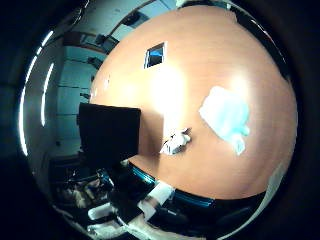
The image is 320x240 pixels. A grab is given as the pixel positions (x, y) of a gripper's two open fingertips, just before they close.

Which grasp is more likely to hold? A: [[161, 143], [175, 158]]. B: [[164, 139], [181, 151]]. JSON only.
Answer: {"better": "B", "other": "off_balance"}

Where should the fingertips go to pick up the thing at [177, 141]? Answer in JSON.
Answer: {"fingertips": [[168, 137], [183, 147]]}

